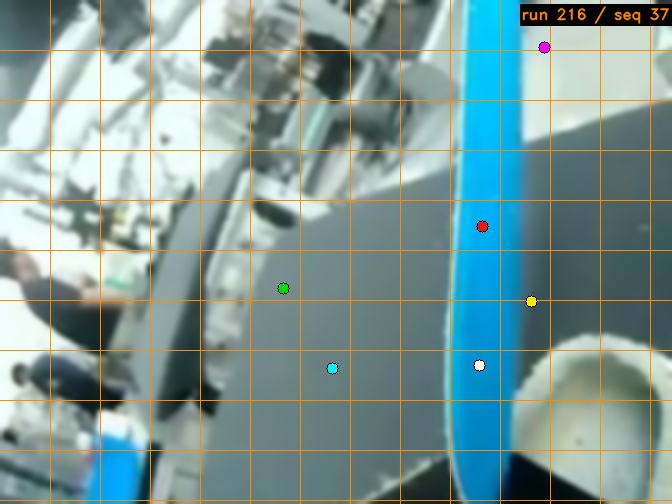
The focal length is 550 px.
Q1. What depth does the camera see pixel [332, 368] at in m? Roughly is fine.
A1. 0.40 meters.

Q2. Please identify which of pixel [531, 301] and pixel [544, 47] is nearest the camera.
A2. Pixel [531, 301], it seems.

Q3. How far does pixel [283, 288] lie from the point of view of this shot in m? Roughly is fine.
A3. Close to 0.58 meters.

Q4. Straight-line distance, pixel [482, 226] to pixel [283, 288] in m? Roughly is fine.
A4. About 0.49 meters, straight-line.

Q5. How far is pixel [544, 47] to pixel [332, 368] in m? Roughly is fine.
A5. Just about 1.66 meters.

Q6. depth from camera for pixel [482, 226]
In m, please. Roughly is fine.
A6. Estimated at 0.09 meters.

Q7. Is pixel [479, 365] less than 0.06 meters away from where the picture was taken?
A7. Nope

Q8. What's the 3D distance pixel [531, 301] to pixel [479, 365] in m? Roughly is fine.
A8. roughly 0.16 meters

